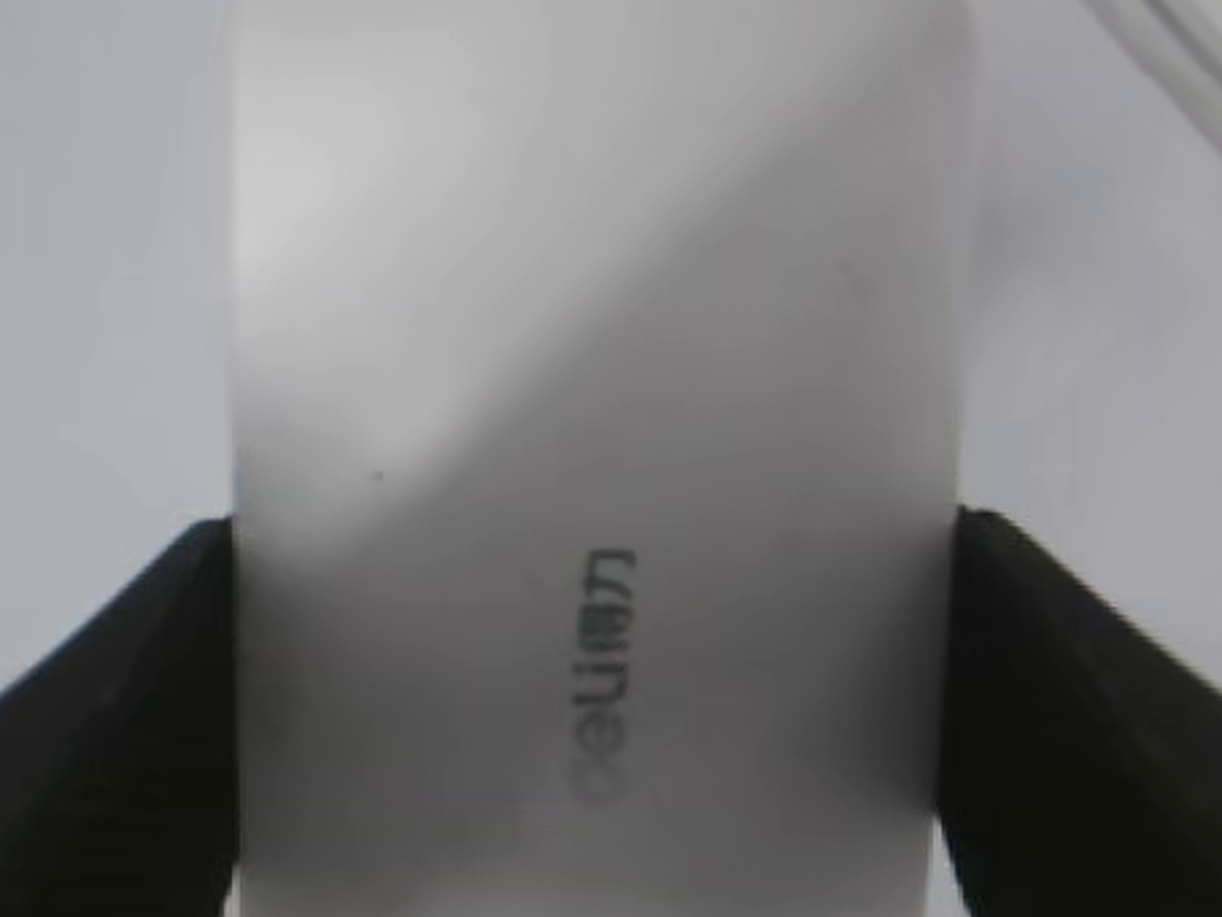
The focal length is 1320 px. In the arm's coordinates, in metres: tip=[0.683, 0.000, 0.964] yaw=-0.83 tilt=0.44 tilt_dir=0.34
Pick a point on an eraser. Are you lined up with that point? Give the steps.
Eraser: at (592, 538)
Where the gripper would land: (592, 606)
Error right in the picture: about -0.003 m
Error up in the picture: about 0.010 m
Picture right, in the arm's axes = (cos(yaw), sin(yaw)) = (cos(-0.83), sin(-0.83)) = (0.675, -0.738)
Picture up, in the arm's axes = (-sin(yaw), cos(yaw)) = (0.738, 0.675)
Move = error right * picture right + error up * picture up = -0.003 * (0.675, -0.738) + 0.010 * (0.738, 0.675) = (0.005, 0.009) m
Target = tip + move = (0.683, 0.000) + (0.005, 0.009) = (0.688, 0.009) m
Length of the move = sqrt(0.005^2 + 0.009^2) = 0.010 m
Lined up (within 0.02 m)? 0.010 < 0.02, so yes
